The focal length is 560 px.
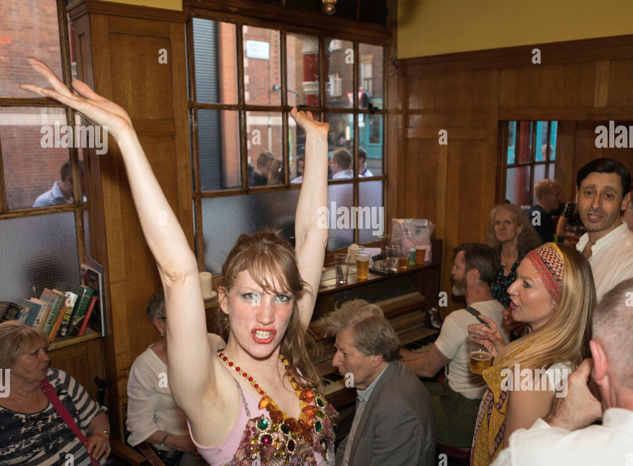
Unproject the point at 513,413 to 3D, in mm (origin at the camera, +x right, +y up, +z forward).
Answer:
(582, -533, 1614)

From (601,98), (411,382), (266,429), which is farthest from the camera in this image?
(601,98)

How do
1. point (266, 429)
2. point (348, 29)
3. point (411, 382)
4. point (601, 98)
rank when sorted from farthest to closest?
point (348, 29)
point (601, 98)
point (411, 382)
point (266, 429)

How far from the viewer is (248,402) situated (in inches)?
52.3

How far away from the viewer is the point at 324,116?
14.6 ft

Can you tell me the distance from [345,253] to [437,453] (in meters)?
1.92

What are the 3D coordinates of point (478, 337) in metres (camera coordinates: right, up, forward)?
(0.64, -0.41, 2.17)

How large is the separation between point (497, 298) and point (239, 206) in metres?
1.93

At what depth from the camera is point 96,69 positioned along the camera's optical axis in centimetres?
299

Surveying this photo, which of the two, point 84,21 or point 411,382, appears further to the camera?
point 84,21

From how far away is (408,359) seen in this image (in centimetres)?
334

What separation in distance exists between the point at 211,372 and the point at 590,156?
555cm

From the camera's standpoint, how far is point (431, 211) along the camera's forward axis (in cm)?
484

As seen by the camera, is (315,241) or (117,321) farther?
(117,321)

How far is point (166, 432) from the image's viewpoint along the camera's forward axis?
9.70 ft

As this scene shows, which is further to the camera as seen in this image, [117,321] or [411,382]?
[117,321]

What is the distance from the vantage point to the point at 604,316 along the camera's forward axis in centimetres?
111

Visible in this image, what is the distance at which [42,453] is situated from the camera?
8.41 ft

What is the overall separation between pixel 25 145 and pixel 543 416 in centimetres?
288

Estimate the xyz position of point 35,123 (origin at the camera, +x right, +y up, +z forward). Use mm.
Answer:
(-1518, 589, 3153)

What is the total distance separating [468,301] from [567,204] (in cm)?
214

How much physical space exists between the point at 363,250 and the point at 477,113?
1.43 meters

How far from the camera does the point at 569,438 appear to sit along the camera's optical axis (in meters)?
1.02
